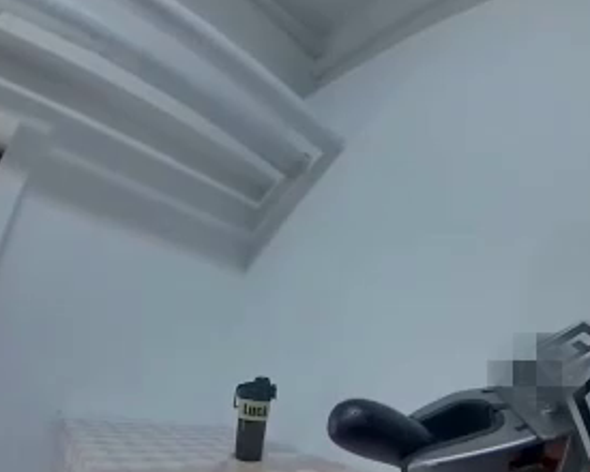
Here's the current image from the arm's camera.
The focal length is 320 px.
- the depth at the spot at 528,140?
a. 319.2 centimetres
b. 648.7 centimetres
c. 157.1 centimetres
d. 77.3 centimetres
- d
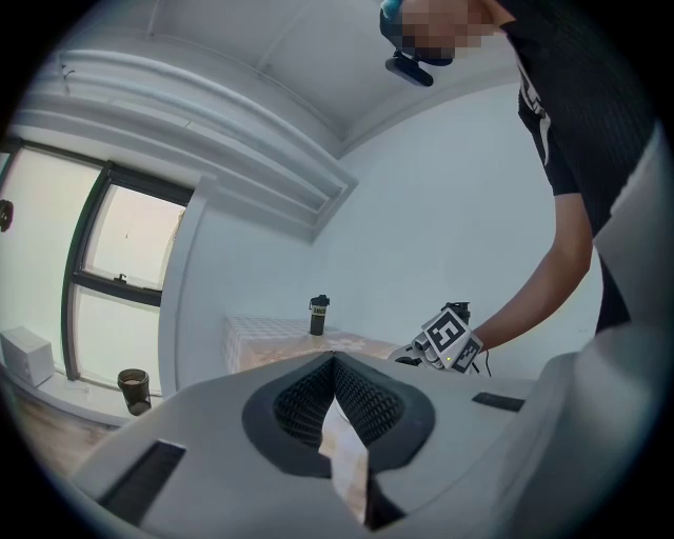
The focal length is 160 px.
- the depth at the spot at 326,140?
a. 91.9 centimetres
b. 53.2 centimetres
c. 158.9 centimetres
- c
